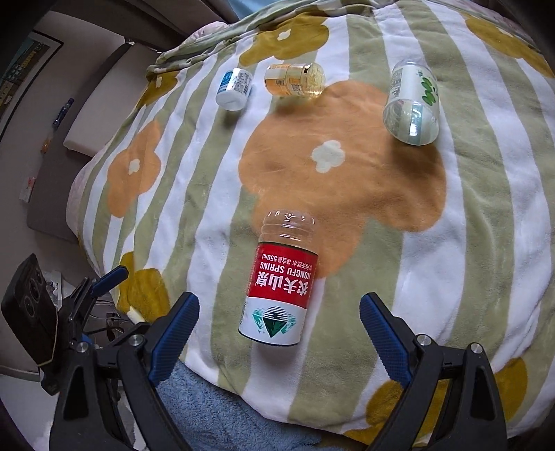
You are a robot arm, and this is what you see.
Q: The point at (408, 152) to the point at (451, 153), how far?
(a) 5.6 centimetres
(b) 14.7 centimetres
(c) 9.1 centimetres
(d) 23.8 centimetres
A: (a) 5.6 centimetres
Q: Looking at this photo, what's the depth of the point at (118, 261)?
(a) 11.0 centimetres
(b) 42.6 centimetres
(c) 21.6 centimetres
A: (b) 42.6 centimetres
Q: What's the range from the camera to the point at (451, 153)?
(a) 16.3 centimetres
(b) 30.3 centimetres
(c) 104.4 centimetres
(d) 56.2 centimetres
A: (a) 16.3 centimetres
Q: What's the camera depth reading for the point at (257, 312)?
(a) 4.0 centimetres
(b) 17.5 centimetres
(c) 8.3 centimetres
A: (b) 17.5 centimetres
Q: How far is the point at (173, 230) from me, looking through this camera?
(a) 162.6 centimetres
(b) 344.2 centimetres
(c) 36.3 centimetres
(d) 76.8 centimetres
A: (c) 36.3 centimetres
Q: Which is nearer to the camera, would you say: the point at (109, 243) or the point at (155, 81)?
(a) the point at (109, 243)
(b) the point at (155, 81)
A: (a) the point at (109, 243)
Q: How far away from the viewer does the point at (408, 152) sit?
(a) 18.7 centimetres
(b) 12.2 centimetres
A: (a) 18.7 centimetres
